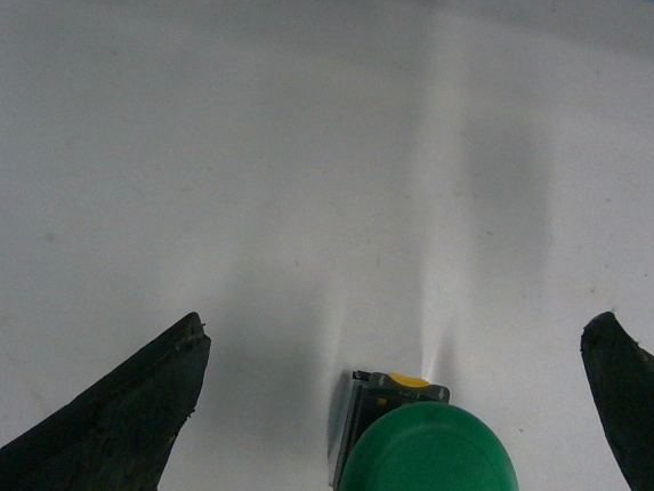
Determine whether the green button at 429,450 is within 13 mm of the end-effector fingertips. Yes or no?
No

